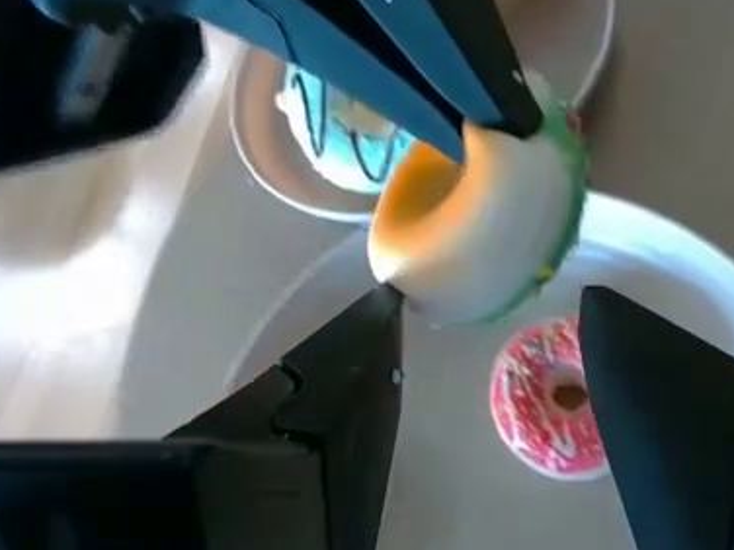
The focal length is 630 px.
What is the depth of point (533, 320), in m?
0.223
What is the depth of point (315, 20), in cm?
10.4
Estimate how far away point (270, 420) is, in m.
0.061
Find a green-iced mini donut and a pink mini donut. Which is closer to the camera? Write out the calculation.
Green-iced mini donut: at (481, 223), depth: about 9.8 cm
Pink mini donut: at (549, 398), depth: about 19.4 cm
Comparison: 9.8 < 19.4
Closer: green-iced mini donut
